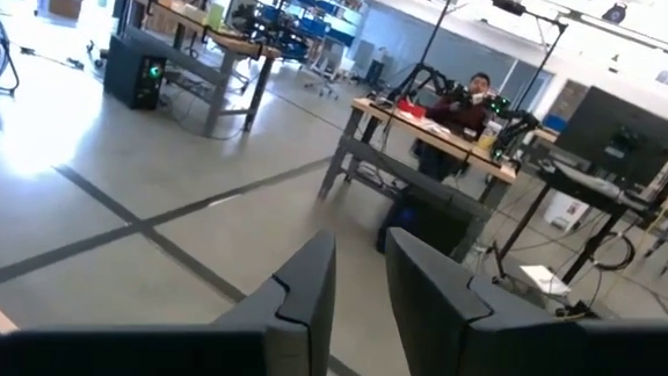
Find the depth of the point at <169, 182>.
A: 1.51 m B: 0.57 m C: 0.93 m D: 2.45 m
D
For this photo, is the point at <154, 91> or the point at <298, 305> closer to the camera?
A: the point at <298, 305> B: the point at <154, 91>
A
Is the point at <150, 185> or the point at <383, 114> the nearer one?
A: the point at <150, 185> B: the point at <383, 114>
A
distance camera the point at <618, 301>
A: 5.87 m B: 3.30 m C: 1.85 m D: 10.46 m
B
Say the depth of the point at <114, 180>.
A: 4.94 m B: 3.33 m C: 2.25 m D: 7.33 m
C
Taking depth into account, what's the distance between the point at <150, 185> and the point at <298, 305>?
A: 2.55 m B: 1.42 m
A
need distance the point at <383, 114> to the point at <154, 91>
A: 11.27 m B: 2.05 m C: 6.38 m D: 3.61 m
B
